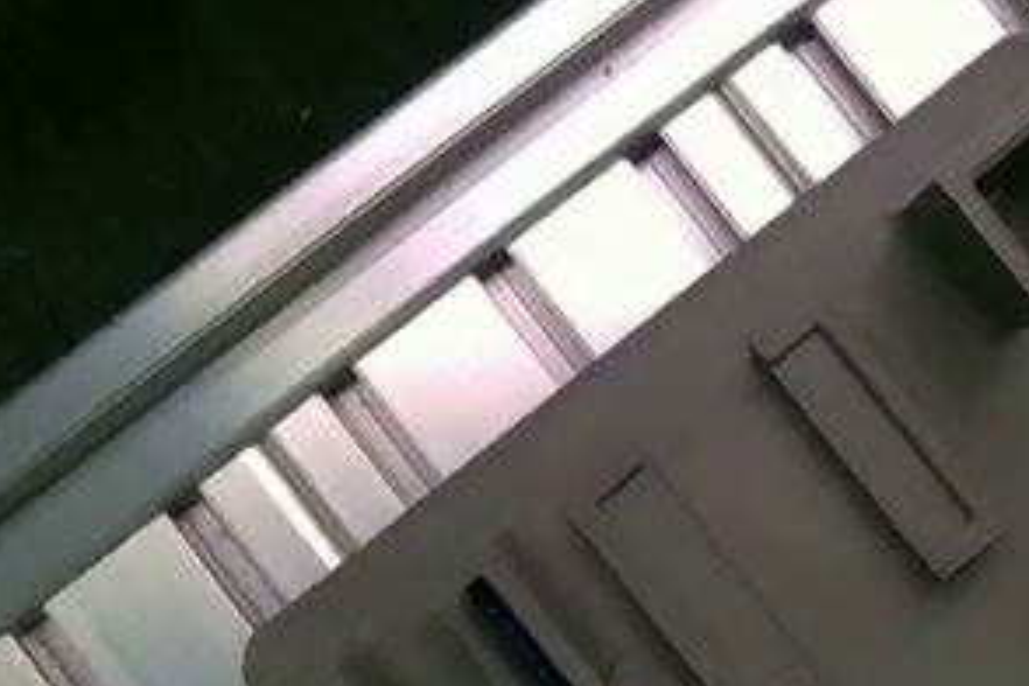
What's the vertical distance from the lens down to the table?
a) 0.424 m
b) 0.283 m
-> b) 0.283 m
